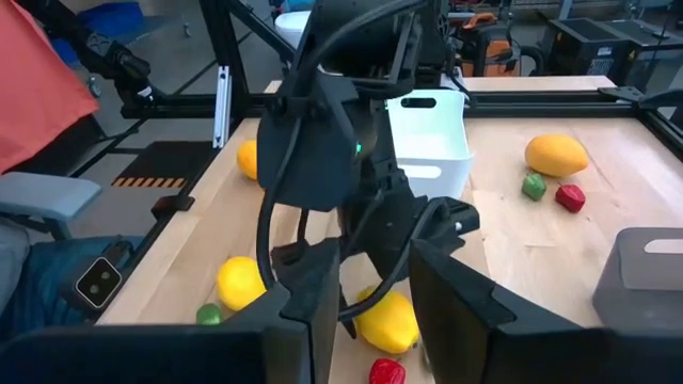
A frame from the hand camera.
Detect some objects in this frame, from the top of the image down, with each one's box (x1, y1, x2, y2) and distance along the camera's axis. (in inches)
yellow lemon: [525, 134, 589, 177]; 18.6 in
gray plastic bin: [592, 228, 683, 332]; 13.8 in
yellow lemon: [217, 256, 266, 311]; 13.4 in
yellow lemon: [355, 287, 419, 354]; 11.9 in
green lime: [196, 303, 222, 325]; 13.4 in

